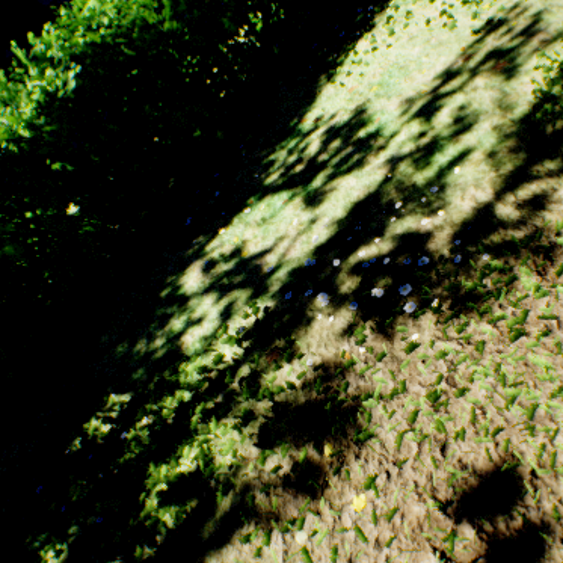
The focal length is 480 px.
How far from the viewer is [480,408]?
8.86ft

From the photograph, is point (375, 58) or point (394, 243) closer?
point (394, 243)

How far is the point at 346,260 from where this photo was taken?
13.9 ft

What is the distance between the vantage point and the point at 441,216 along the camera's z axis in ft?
12.6

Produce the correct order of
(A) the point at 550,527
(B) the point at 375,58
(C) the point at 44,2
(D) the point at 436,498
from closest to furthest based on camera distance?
(A) the point at 550,527 → (D) the point at 436,498 → (B) the point at 375,58 → (C) the point at 44,2

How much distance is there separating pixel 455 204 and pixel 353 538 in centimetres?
261

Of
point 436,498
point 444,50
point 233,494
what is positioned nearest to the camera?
point 436,498

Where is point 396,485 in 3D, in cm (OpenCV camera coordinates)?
(70, 123, 277)

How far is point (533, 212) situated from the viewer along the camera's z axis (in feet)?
11.0

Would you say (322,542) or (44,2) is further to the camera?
(44,2)

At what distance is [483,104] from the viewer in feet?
14.4

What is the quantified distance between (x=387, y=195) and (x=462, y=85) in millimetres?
1502

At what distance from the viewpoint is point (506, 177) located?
12.1 feet

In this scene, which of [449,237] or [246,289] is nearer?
[449,237]

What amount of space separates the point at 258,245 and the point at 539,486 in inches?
144

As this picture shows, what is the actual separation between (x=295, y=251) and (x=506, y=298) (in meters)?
2.26

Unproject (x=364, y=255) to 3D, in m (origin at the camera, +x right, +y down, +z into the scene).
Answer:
(0.74, -0.21, 4.13)

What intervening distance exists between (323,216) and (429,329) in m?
1.99

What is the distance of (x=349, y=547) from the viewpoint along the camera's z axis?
2.73 meters

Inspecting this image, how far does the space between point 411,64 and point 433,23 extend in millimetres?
784

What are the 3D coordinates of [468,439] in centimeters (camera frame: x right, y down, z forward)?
(110, 93, 264)

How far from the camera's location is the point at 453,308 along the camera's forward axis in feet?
10.5

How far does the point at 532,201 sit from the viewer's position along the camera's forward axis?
3.41 meters
